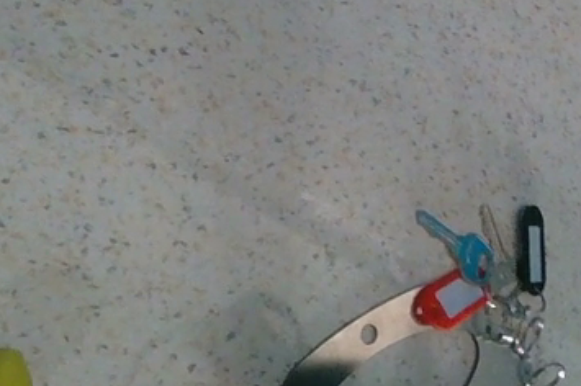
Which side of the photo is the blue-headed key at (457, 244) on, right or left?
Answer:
Right
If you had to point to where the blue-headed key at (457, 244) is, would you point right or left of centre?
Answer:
Right
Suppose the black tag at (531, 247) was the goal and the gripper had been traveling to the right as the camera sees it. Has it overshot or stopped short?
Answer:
Stopped short
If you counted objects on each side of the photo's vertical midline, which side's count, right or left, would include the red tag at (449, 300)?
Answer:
Right
